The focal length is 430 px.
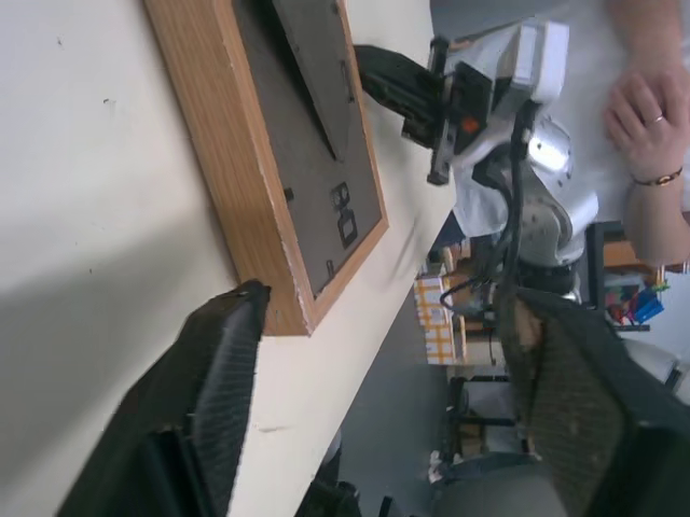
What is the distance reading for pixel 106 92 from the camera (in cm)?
10.9

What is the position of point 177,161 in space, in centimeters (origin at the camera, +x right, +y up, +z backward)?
(-5.1, 3.0, -12.8)

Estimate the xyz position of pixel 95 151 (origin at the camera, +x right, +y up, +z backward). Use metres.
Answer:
(-0.062, 0.027, -0.105)

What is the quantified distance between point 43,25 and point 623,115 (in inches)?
26.57

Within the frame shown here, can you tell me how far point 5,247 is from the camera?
0.086 meters

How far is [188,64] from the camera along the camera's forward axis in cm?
12.6

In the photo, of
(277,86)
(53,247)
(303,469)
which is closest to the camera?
(53,247)

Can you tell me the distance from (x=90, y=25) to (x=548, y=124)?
300 mm

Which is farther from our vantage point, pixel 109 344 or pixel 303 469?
pixel 303 469

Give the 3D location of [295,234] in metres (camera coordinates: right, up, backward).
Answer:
(-0.017, 0.009, -0.149)

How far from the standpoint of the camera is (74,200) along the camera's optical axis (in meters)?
0.100

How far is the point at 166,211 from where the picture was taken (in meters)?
0.124

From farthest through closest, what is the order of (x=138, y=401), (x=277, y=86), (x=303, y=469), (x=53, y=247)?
1. (x=303, y=469)
2. (x=277, y=86)
3. (x=53, y=247)
4. (x=138, y=401)

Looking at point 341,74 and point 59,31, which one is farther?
point 341,74

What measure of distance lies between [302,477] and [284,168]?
0.468ft

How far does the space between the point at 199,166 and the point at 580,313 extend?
117mm

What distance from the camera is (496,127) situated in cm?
27.8

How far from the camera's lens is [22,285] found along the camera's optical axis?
88mm

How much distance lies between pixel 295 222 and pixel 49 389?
0.086 meters

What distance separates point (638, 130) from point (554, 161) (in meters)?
0.373

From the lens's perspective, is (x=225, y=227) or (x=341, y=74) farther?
(x=341, y=74)

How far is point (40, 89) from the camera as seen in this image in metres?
0.094

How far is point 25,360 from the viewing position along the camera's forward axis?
0.289 feet
